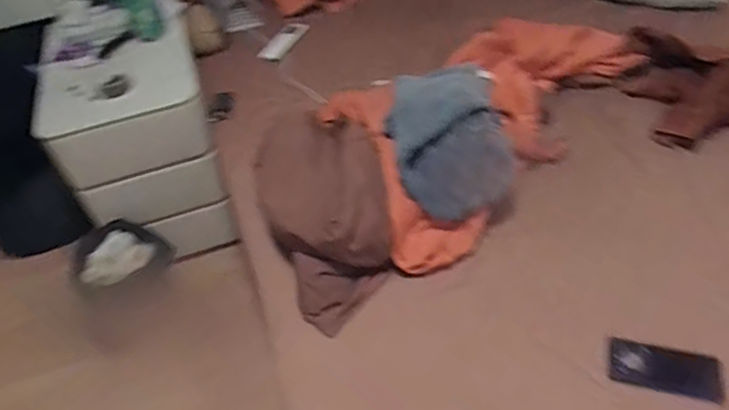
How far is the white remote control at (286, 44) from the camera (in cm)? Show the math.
Opposite edges: (301, 23), (265, 60)
Real size across the view: about 14.3 cm
Size in pixels = sqrt((301 - 265)^2 + (60 - 23)^2) = 52 px
Focal length: about 570 px
Depth = focal length * real size / size in pixels = 570 * 14.3 / 52 = 156.8 cm
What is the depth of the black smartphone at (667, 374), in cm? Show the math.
Opposite edges: (608, 357), (723, 382)
Real size across the view: about 18.5 cm
Size in pixels = sqrt((723 - 608)^2 + (382 - 357)^2) = 118 px
Depth = focal length * real size / size in pixels = 570 * 18.5 / 118 = 89.4 cm
